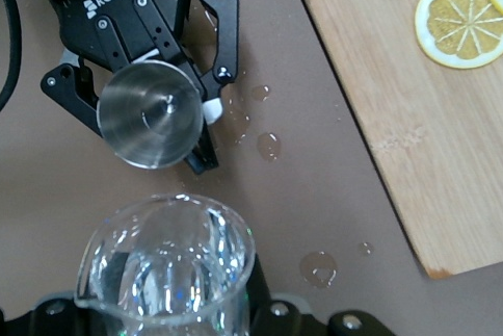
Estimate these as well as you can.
Prompt: I'm about to grab the shiny steel cup seen at (150, 104). How wide is it? Answer in centimeters. Leave out the unit.
Response: 4.3

Prompt: Which of these is closer to the viewer: the wooden cutting board seen at (454, 135) or the shiny steel cup seen at (150, 104)?
Response: shiny steel cup

